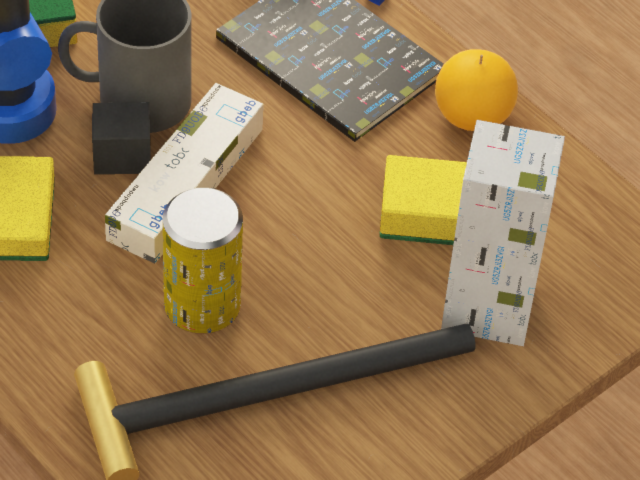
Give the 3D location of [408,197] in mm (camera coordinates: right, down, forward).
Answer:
(78, -37, 1873)

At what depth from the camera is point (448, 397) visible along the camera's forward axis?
5.859ft

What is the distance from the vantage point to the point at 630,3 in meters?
3.033

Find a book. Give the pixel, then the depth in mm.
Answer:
[333,59], 2016 mm

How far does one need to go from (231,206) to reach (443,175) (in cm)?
23.4

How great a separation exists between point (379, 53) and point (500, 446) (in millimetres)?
448

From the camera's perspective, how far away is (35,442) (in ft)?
5.703

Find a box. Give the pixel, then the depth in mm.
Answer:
(184, 168), 1887 mm

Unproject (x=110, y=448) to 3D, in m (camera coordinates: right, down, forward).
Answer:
(-0.168, 0.167, 1.707)

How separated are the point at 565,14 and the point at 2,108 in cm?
127.6

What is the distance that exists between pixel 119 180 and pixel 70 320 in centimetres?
16.3

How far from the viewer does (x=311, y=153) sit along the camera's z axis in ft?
6.409

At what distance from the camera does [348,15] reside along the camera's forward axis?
6.740ft

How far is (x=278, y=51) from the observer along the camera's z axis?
2019mm

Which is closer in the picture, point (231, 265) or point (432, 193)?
point (231, 265)

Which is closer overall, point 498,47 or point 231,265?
point 231,265

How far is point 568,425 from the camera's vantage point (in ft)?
8.407

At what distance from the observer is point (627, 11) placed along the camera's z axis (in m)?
3.023
